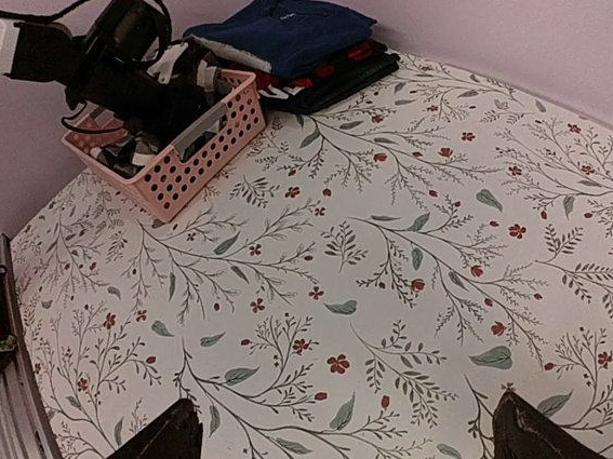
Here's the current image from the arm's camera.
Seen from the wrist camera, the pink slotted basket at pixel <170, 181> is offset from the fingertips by 7.6 in left.
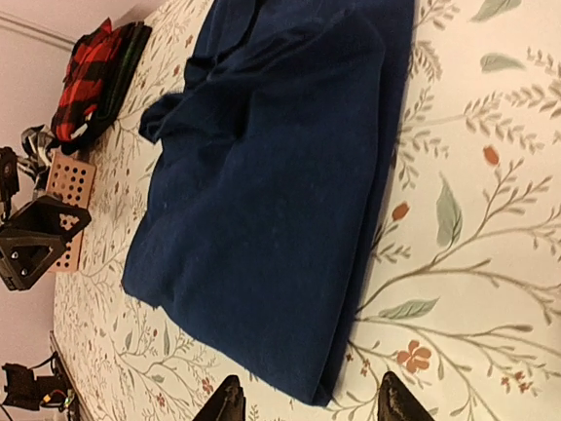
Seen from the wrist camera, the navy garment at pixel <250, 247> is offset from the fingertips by 1.2 in left.
